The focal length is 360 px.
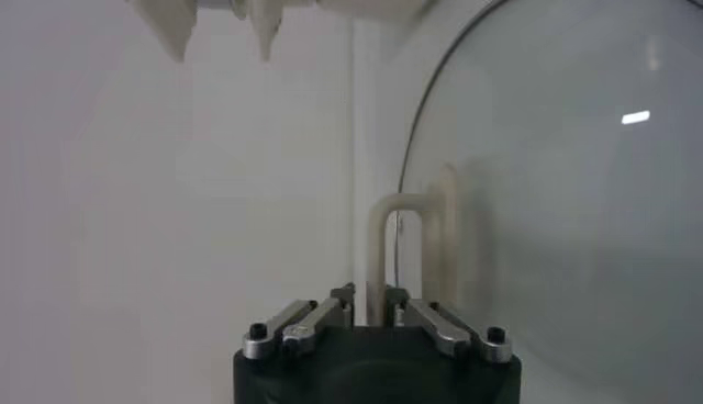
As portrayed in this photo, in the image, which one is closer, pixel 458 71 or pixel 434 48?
pixel 458 71

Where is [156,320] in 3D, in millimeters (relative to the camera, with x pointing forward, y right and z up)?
(517, -284, -168)

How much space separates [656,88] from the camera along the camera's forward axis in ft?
0.389

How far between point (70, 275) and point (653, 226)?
0.633m

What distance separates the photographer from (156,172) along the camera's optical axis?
20.29 inches

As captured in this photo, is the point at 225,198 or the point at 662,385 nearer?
the point at 662,385

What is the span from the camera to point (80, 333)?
0.504m

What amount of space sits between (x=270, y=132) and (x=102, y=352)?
39.6cm

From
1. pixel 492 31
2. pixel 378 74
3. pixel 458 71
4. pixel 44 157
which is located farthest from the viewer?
pixel 44 157

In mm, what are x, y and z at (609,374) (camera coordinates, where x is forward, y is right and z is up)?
(139, 99, -67)

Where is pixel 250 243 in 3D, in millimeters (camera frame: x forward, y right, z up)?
(535, -152, -58)

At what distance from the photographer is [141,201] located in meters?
0.513

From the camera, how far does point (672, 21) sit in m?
0.113

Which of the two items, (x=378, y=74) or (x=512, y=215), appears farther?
(x=378, y=74)

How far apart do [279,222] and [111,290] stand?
25.4cm

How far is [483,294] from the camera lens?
0.245m

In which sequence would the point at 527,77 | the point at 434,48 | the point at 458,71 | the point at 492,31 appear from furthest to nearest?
1. the point at 434,48
2. the point at 458,71
3. the point at 492,31
4. the point at 527,77

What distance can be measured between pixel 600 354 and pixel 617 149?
8.1 cm

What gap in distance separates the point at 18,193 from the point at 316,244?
41.6 cm

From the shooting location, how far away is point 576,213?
15.2 cm

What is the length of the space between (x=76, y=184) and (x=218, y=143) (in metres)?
0.202

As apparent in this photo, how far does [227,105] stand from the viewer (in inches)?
20.79

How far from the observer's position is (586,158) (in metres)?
0.146
